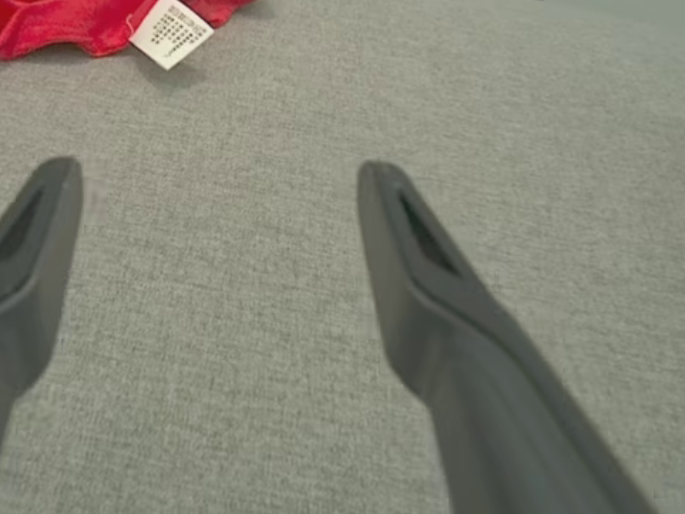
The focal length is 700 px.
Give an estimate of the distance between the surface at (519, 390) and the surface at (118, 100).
22 centimetres
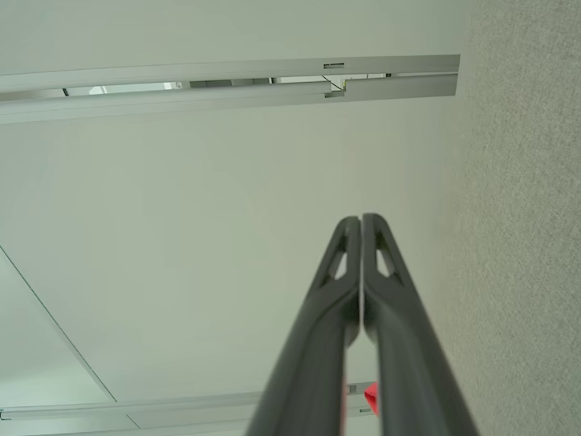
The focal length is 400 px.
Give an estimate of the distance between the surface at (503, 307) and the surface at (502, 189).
9 centimetres
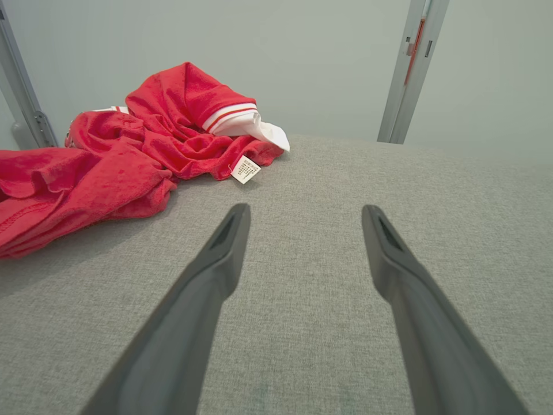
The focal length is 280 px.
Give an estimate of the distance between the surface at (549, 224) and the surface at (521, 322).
16 centimetres
